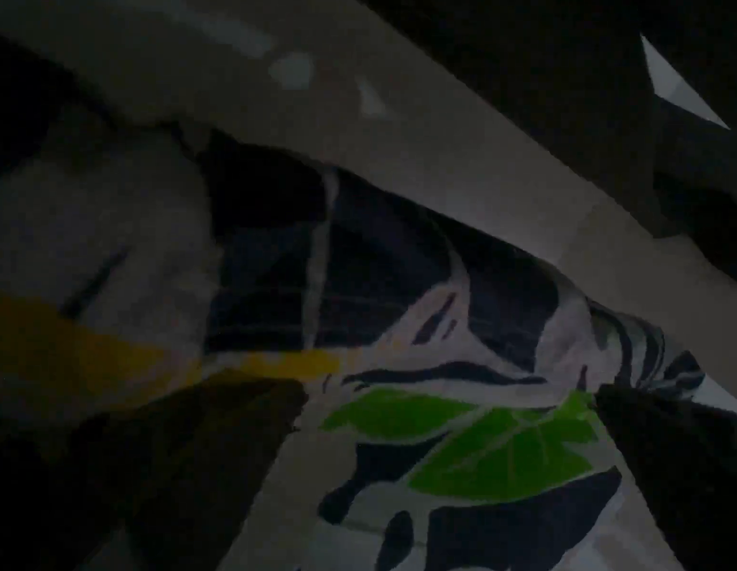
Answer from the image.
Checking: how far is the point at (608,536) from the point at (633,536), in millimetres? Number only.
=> 29
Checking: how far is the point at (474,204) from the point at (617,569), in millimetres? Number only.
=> 420
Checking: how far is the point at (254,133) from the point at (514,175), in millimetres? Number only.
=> 265
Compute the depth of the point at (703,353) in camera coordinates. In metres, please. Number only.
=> 0.421
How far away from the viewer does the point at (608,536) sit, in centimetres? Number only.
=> 45.6
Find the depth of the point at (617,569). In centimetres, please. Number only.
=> 43.9
